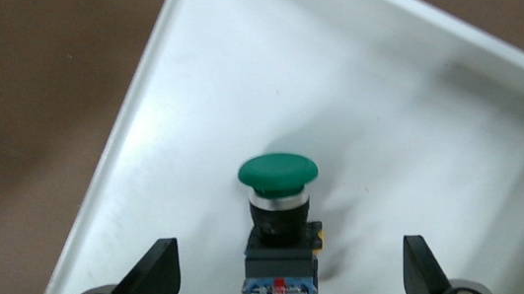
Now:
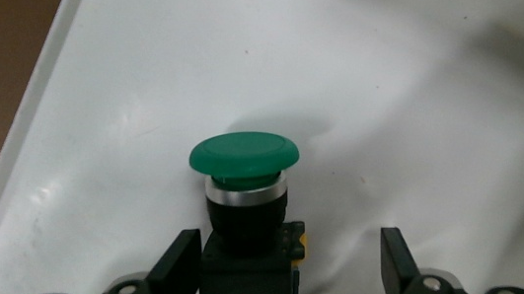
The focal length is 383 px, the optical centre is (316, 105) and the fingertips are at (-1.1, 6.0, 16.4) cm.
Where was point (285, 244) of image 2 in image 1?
[307, 238]
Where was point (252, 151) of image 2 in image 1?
[284, 169]
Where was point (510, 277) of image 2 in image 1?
[491, 256]
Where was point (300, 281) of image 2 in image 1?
[318, 266]
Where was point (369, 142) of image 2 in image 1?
[375, 157]
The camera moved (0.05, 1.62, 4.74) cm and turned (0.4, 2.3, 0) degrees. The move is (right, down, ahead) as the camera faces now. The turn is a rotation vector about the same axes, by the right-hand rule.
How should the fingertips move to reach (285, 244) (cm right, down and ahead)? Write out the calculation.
In image 1: (307, 238)
Lens distortion: small
Corrected for the turn = (307, 238) rotated by (-0.4, -2.3, 0) degrees = (292, 241)
Disparity in x = 292 − 285 = 7 px, too small to triangulate
Depth by eye ≈ 14.8 cm
Right of the camera = (x − centre x) × depth ÷ focal length = (285 − 316) × 14.8 ÷ 383 = -1.2 cm
Down from the camera = (y − centre y) × depth ÷ focal length = (244 − 105) × 14.8 ÷ 383 = 5.4 cm
Offset = (right, down, depth) − fingertips = (-1.2, 5.4, 14.8) − (-1.1, 6.0, 16.4) = (-0.1, -0.6, -1.6) cm
Would closing now pinch that exact spot? yes
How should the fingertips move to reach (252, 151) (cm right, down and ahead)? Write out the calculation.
In image 1: (284, 169)
Lens distortion: small
Corrected for the turn = (284, 169) rotated by (-0.4, -2.3, 0) degrees = (268, 172)
Disparity in y = 172 − 151 = 21 px
Pixels from centre = 172 − 105 = 67 px
Depth = (focal length × move down − pixels from centre × move ahead) ÷ disparity = (383 × 1.62 − 67 × 4.74) ÷ 21 = (620.46 − 317.58) ÷ 21 = 302.88 ÷ 21 = 14.4 cm
Right of the camera = (x − centre x) × depth ÷ focal length = (252 − 316) × 14.4 ÷ 383 = -2.4 cm
Down from the camera = (y − centre y) × depth ÷ focal length = (151 − 105) × 14.4 ÷ 383 = 1.7 cm
Offset = (right, down, depth) − fingertips = (-2.4, 1.7, 14.4) − (-1.1, 6.0, 16.4) = (-1.3, -4.3, -2.0) cm
Would closing now pinch that exact spot? no
